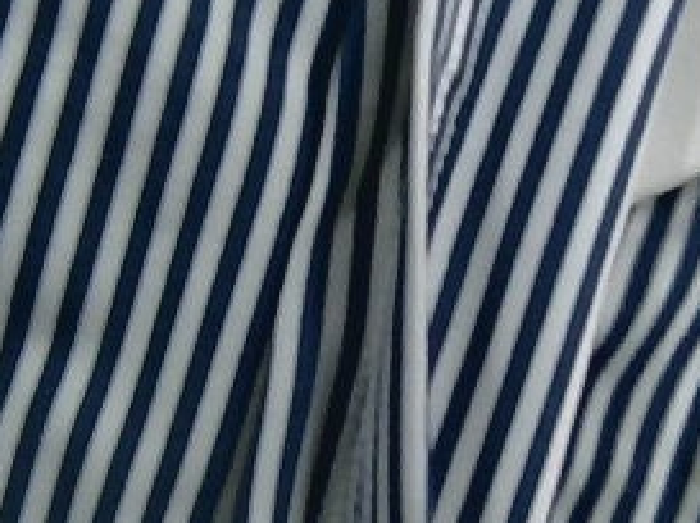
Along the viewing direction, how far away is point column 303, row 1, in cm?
16.6 centimetres

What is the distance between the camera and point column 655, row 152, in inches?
6.9 inches

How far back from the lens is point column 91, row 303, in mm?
160 millimetres

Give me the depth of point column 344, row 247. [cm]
16.4 centimetres

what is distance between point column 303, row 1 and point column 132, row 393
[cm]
5.8 centimetres

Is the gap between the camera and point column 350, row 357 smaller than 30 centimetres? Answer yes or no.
Yes

